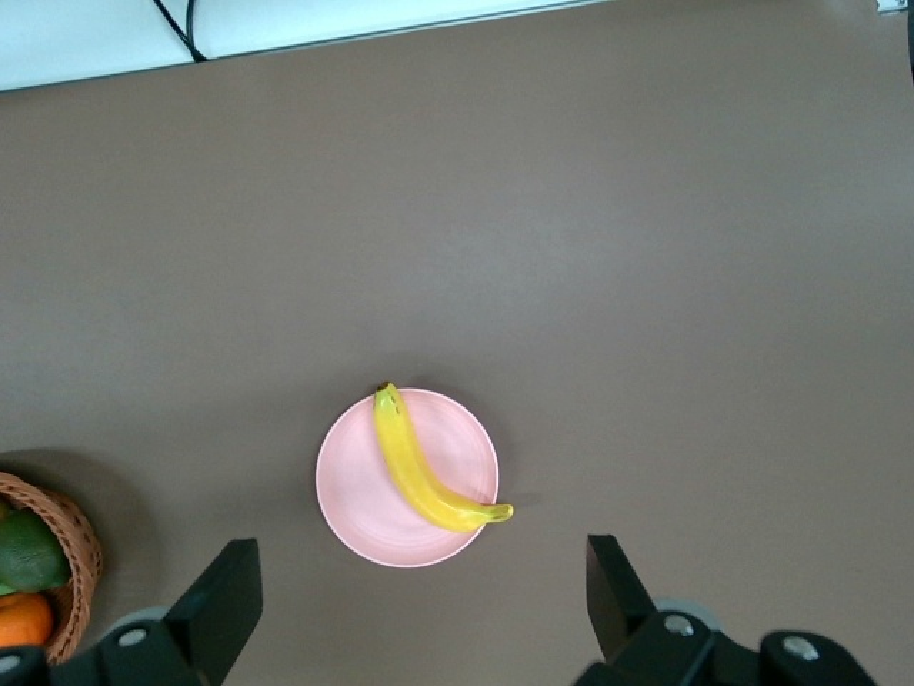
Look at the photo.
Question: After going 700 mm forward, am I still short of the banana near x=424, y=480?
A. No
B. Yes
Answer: A

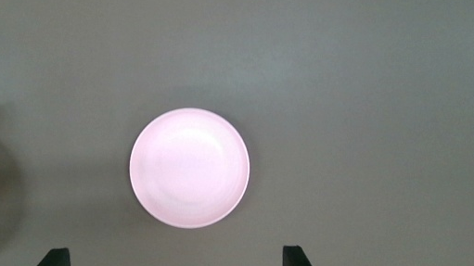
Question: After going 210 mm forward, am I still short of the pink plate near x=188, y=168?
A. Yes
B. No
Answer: A

